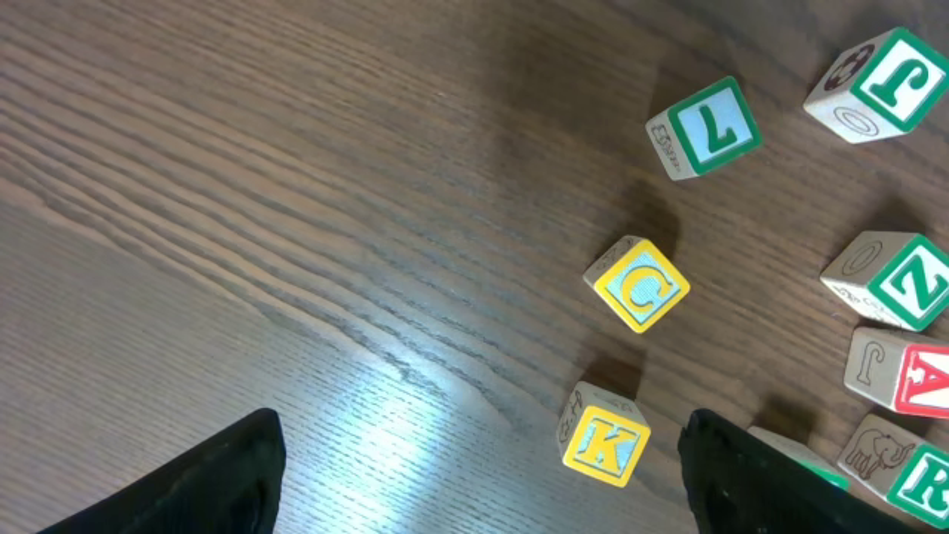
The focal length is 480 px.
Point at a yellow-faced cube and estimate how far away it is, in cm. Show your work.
Pixel: (633, 279)
Edge pixels: (609, 251), (665, 312)
Apparent span = √((665 - 609)² + (312 - 251)²) = 83 px
True span ≈ 3.4 cm
Depth = focal length · true span / apparent span = 480 · 3.4 / 83 = 19.7 cm
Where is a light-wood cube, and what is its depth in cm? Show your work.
Pixel: (703, 132)
Edge pixels: (687, 98), (720, 165)
Apparent span = √((720 - 687)² + (165 - 98)²) = 75 px
True span ≈ 2.9 cm
Depth = focal length · true span / apparent span = 480 · 2.9 / 75 = 18.6 cm
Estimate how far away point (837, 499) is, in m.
0.061
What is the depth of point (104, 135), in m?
0.235
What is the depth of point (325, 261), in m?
0.235
